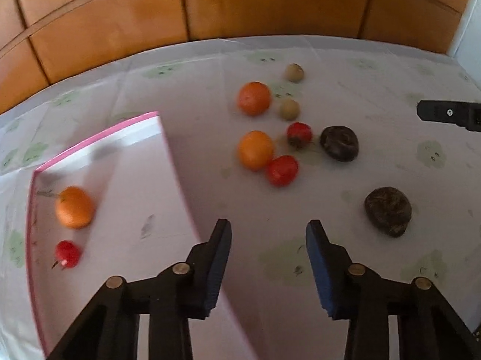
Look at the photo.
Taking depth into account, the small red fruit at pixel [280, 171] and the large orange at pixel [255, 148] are three centimetres apart.
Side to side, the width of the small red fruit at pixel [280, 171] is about three centimetres.
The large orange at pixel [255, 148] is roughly three centimetres across.
